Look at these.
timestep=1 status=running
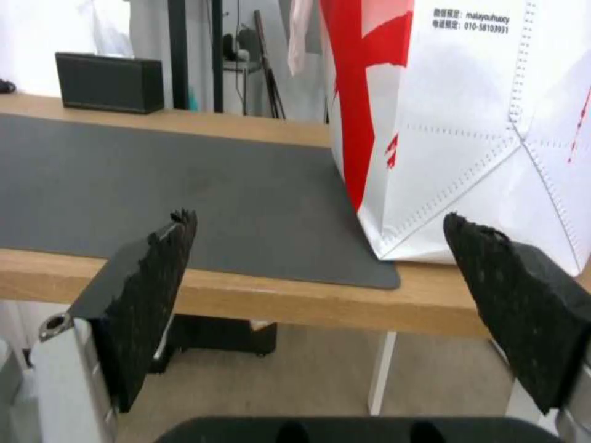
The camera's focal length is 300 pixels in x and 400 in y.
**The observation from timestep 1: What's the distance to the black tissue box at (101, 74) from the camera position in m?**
The black tissue box at (101, 74) sits about 0.71 m away.

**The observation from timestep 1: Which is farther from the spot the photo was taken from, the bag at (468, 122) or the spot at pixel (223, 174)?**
Probably the spot at pixel (223, 174).

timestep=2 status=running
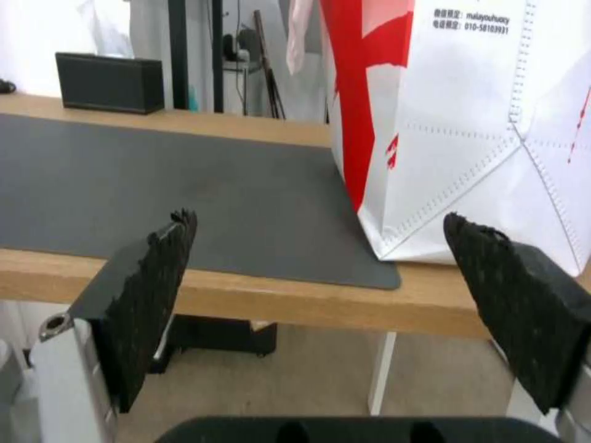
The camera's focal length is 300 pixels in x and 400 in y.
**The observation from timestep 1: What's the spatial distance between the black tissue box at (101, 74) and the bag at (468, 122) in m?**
They're about 0.79 m apart.

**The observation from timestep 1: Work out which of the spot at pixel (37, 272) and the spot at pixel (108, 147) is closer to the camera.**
The spot at pixel (37, 272) is in front.

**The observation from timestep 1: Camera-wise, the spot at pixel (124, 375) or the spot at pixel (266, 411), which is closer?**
Looks like the spot at pixel (124, 375).

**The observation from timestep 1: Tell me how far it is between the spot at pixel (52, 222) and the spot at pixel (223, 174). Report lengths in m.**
Roughly 0.21 m in a straight line.

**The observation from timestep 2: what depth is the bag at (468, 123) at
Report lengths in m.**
Roughly 0.25 m from the viewpoint.

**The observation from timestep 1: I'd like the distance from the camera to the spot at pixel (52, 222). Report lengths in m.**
It's about 0.32 m away.

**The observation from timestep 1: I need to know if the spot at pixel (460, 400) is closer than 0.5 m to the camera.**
No.

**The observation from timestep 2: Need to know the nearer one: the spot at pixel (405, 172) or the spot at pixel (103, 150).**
The spot at pixel (405, 172) sits closer.

